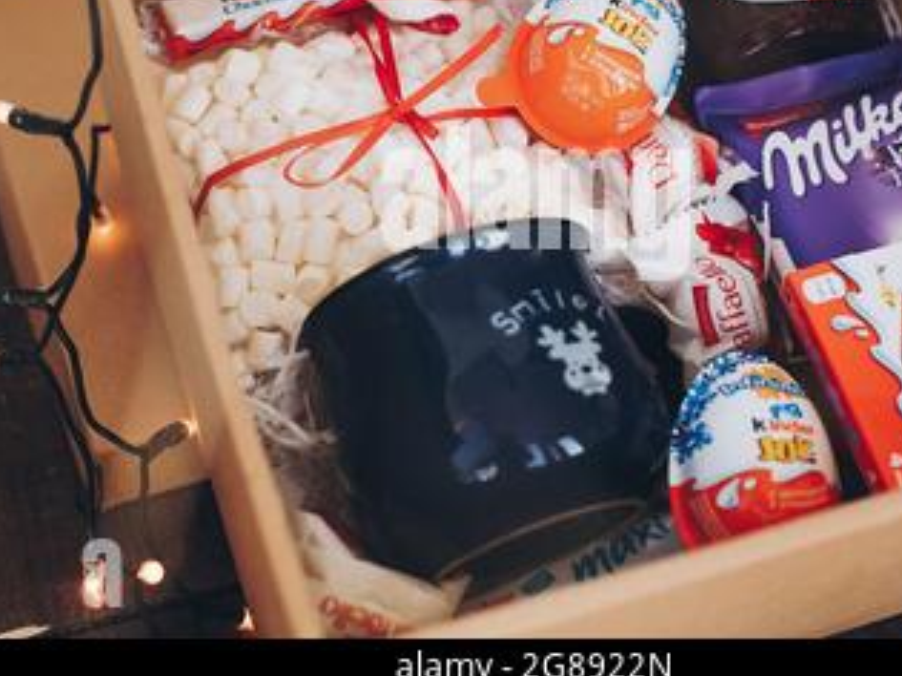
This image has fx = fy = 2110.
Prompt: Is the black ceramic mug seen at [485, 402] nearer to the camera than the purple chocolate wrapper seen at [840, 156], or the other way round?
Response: Looking at the purple chocolate wrapper seen at [840, 156] and the black ceramic mug seen at [485, 402], the camera sits closer to the black ceramic mug.

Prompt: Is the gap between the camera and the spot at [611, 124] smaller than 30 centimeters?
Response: no

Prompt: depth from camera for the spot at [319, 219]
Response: In camera coordinates, the spot at [319, 219] has a depth of 57.0 centimeters.

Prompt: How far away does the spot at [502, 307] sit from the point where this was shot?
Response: The camera depth at the spot at [502, 307] is 53.3 centimeters.

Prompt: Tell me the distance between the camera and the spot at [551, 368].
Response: From the lens, the spot at [551, 368] is about 52.8 centimeters away.

